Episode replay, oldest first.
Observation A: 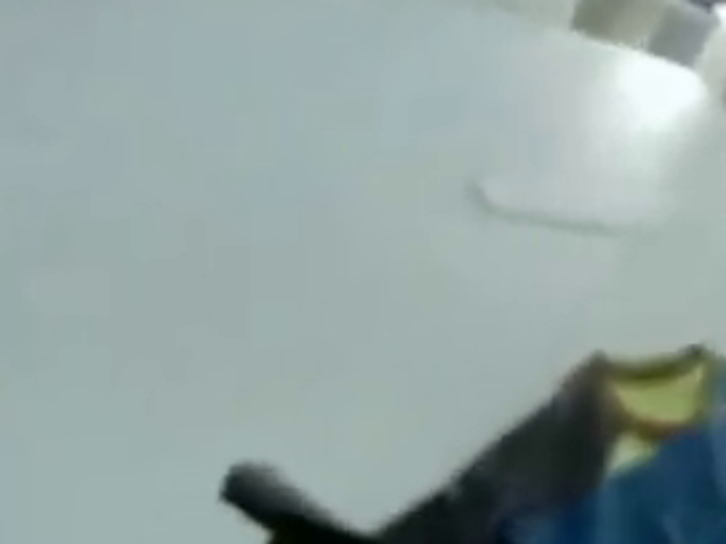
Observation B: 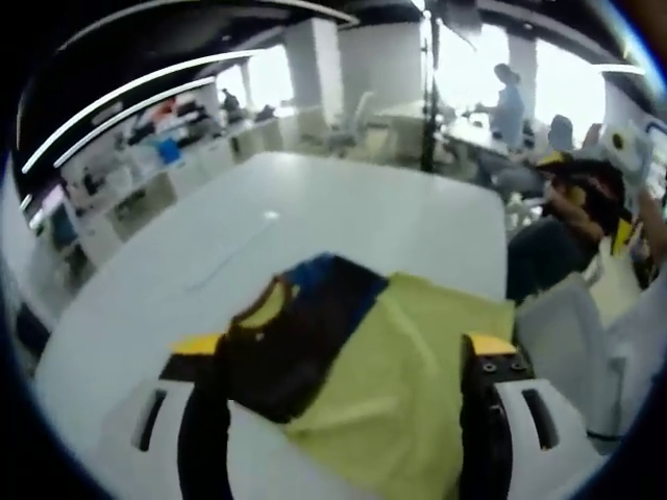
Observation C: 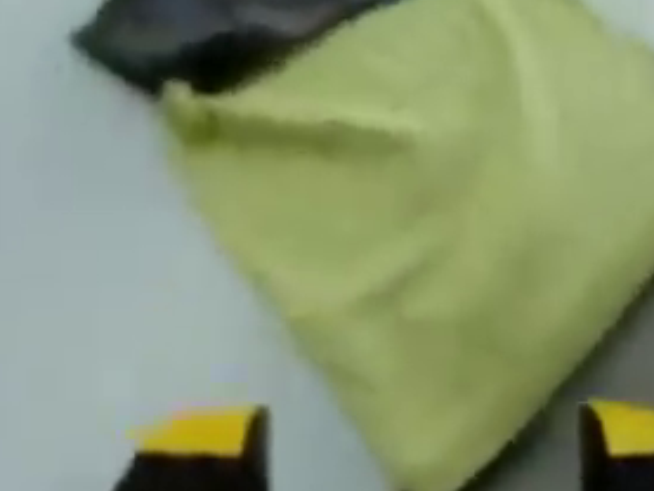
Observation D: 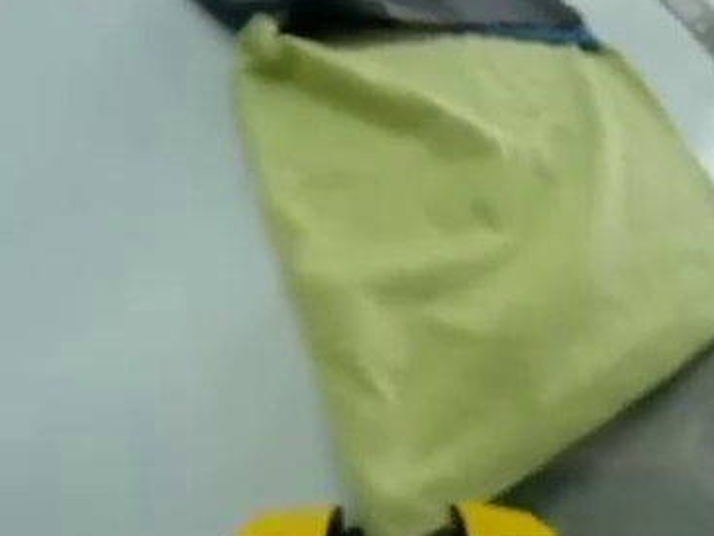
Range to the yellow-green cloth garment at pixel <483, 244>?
The yellow-green cloth garment at pixel <483, 244> sits about 17.2 cm away.
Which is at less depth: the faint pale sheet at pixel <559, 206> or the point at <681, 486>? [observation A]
That's the point at <681, 486>.
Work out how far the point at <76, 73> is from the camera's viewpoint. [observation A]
About 50.4 cm from the camera.
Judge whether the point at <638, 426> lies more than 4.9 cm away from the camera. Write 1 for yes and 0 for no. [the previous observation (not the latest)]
1
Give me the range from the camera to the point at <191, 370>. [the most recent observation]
The camera is 13.4 cm from the point at <191, 370>.
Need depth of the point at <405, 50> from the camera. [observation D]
The camera is 21.8 cm from the point at <405, 50>.
